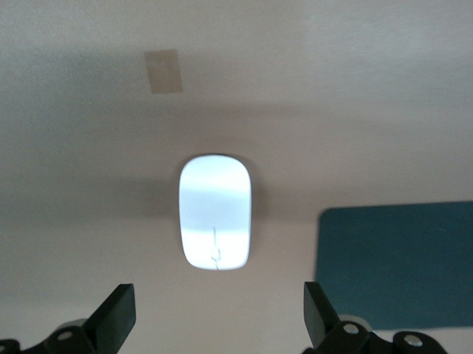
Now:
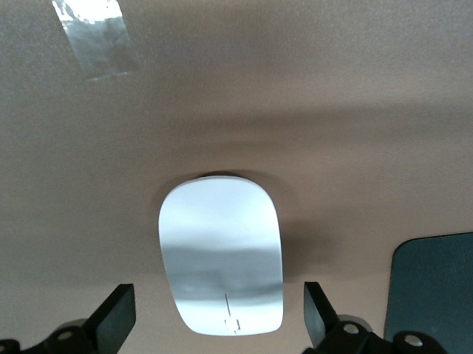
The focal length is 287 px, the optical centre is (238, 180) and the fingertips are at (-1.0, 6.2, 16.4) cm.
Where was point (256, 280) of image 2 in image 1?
[234, 221]
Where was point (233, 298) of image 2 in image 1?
[219, 229]
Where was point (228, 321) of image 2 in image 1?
[213, 250]
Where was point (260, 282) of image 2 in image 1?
[237, 223]
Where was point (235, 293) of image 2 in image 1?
[221, 227]
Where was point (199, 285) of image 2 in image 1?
[199, 220]
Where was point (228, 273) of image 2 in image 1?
[217, 215]
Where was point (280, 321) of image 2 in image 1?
[246, 257]
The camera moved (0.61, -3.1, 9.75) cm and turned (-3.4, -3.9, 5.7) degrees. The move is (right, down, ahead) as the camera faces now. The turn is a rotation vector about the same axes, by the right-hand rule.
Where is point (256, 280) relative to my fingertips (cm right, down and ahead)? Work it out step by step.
In image 1: (234, 221)
Lens distortion: small
With the camera's turn undone = (234, 221) rotated by (3.4, 3.9, -5.7) degrees = (257, 203)
Parallax in y = 203 - 280 = -77 px
Pixels from centre = 203 - 180 = 23 px
Depth = (focal length * move down - pixels from centre * move ahead) / parallax = (287 * (-3.1) - 23 * 9.75) / (-77) = (-889.7 - 224.25) / (-77) = -1113.95 / (-77) = 14.5 cm
Right of the camera = (x - centre x) * depth / focal length = (256 - 238) * 14.5 / 287 = 0.9 cm
Down from the camera = (y - centre y) * depth / focal length = (280 - 180) * 14.5 / 287 = 5.1 cm
From the fingertips = (right, down, depth) - fingertips = (0.9, 5.1, 14.5) - (-1.0, 6.2, 16.4) = (1.9, -1.1, -1.9) cm
Between the fingers? maybe
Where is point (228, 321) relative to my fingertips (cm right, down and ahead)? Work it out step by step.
In image 1: (213, 250)
Lens distortion: small
With the camera's turn undone = (213, 250) rotated by (3.4, 3.9, -5.7) degrees = (239, 233)
Parallax in y = 233 - 321 = -88 px
Pixels from centre = 233 - 180 = 53 px
Depth = (focal length * move down - pixels from centre * move ahead) / parallax = (287 * (-3.1) - 53 * 9.75) / (-88) = (-889.7 - 516.75) / (-88) = -1406.45 / (-88) = 16.0 cm
Right of the camera = (x - centre x) * depth / focal length = (228 - 238) * 16.0 / 287 = -0.6 cm
Down from the camera = (y - centre y) * depth / focal length = (321 - 180) * 16.0 / 287 = 7.9 cm
From the fingertips = (right, down, depth) - fingertips = (-0.6, 7.9, 16.0) - (-1.0, 6.2, 16.4) = (0.4, 1.7, -0.4) cm
Between the fingers? maybe
